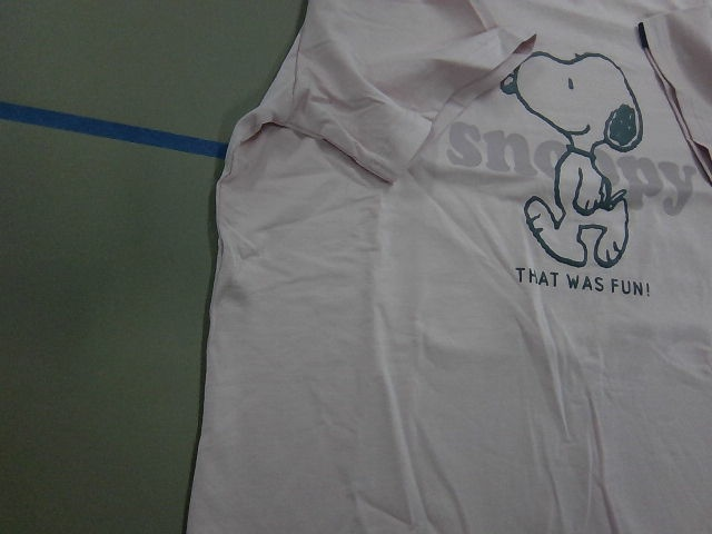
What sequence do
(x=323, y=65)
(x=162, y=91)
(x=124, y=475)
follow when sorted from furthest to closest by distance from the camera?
(x=323, y=65) > (x=162, y=91) > (x=124, y=475)

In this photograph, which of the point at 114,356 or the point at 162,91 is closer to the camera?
the point at 114,356

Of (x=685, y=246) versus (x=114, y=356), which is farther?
(x=685, y=246)

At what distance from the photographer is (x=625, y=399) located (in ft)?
1.164

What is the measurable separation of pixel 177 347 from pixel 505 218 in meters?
0.226

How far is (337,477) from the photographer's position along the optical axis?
0.297 metres

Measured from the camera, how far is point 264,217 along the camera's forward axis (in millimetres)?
310

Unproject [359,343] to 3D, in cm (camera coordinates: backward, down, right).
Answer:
(-31.4, 4.4, 0.2)

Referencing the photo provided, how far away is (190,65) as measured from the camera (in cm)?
31.8

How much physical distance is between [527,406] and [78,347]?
0.270 metres

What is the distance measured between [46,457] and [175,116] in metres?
0.200

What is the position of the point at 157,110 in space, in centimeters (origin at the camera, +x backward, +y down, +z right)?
(-30.8, -9.5, -11.8)

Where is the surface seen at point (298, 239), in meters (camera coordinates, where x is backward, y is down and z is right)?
(-0.313, -0.018, -0.035)

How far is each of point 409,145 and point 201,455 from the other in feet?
0.727

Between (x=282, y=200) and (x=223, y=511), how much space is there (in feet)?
0.585

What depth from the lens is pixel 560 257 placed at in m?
0.359

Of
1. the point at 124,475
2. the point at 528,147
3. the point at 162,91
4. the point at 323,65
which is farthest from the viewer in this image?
the point at 528,147

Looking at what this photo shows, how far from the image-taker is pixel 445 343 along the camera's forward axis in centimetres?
32.7

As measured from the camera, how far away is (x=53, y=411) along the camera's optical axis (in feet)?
0.878

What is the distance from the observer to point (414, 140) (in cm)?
33.3

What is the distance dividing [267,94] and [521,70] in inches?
7.44

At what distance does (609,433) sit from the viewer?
347 millimetres

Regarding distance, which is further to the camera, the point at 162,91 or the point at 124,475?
the point at 162,91
